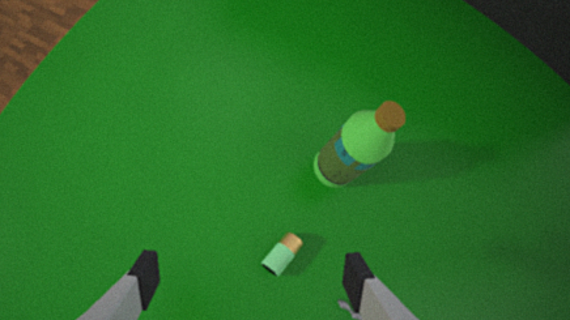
How far apart are pixel (500, 16) and the battery at (283, 254) in real space, point to point?
Around 829 mm.

Estimate the camera's range to the bottle at (358, 144).
I'd estimate 364 mm.

Which is farther away in this picture, pixel (500, 16) or pixel (249, 163)?
Pixel (500, 16) lies farther out.

Which is nearer to us in this shot, the battery at (283, 254) or pixel (0, 80)?
The battery at (283, 254) sits closer.

Which of the two, pixel (102, 150) or pixel (337, 203), is further from the camera?
Pixel (337, 203).

